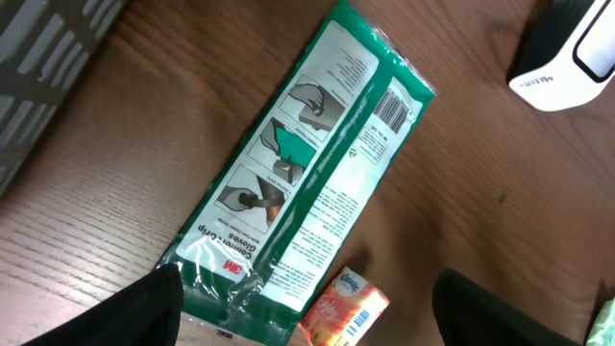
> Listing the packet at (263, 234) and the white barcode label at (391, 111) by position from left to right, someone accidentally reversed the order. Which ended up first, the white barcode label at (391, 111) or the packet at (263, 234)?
the white barcode label
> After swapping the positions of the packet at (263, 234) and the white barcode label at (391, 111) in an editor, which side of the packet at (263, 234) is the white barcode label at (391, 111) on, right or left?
left
